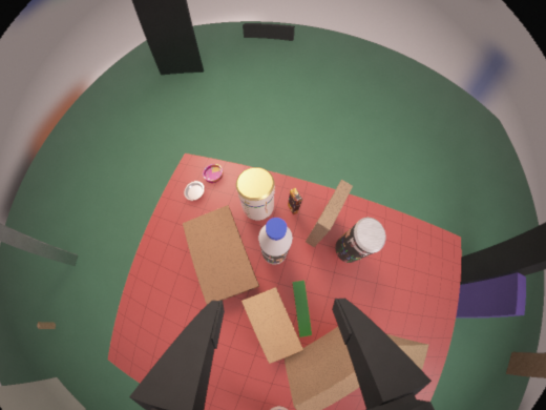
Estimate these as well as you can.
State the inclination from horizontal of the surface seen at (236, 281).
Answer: Around 0°
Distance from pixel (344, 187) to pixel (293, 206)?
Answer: Around 12.7cm
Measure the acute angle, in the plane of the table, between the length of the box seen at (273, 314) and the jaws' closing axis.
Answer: Around 68°
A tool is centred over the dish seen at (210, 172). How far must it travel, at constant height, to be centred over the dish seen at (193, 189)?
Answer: Around 6.8cm
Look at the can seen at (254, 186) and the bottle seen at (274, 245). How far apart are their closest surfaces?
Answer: Around 5.2cm
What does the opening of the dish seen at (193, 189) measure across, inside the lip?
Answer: Around 4.9cm
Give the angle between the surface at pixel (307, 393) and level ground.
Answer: Around 89°
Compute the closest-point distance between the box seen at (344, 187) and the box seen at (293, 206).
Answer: Around 4.9cm
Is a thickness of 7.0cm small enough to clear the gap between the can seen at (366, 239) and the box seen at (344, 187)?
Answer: No
